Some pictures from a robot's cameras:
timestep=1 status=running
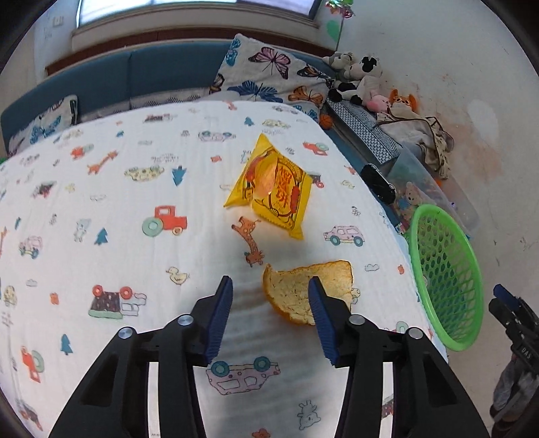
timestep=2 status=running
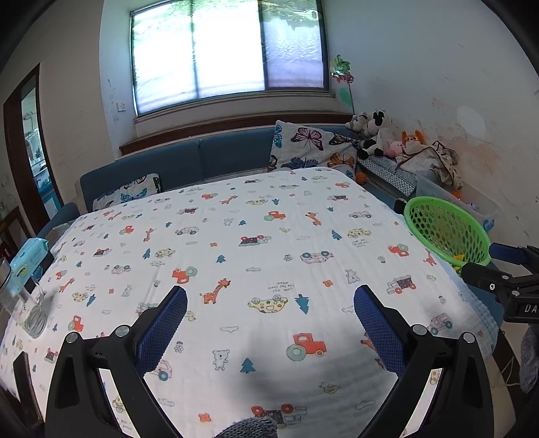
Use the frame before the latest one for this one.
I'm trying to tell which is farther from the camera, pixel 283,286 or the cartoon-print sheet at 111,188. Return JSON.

{"answer": "cartoon-print sheet at 111,188"}

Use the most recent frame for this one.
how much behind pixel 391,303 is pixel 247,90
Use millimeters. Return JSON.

{"answer_mm": 1508}

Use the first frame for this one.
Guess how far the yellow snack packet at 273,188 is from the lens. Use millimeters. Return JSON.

{"answer_mm": 181}

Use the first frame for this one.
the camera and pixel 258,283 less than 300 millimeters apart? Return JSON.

{"answer": true}

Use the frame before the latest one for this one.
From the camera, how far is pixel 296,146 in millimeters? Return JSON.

{"answer_mm": 297}

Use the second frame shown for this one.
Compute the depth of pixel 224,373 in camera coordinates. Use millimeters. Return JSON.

{"answer_mm": 183}

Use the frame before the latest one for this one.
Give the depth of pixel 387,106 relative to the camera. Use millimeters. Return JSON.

{"answer_mm": 791}

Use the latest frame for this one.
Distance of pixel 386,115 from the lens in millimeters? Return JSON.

{"answer_mm": 1107}

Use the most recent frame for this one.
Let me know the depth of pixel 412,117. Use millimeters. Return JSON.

{"answer_mm": 954}

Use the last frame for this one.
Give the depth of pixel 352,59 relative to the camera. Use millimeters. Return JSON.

{"answer_mm": 1259}

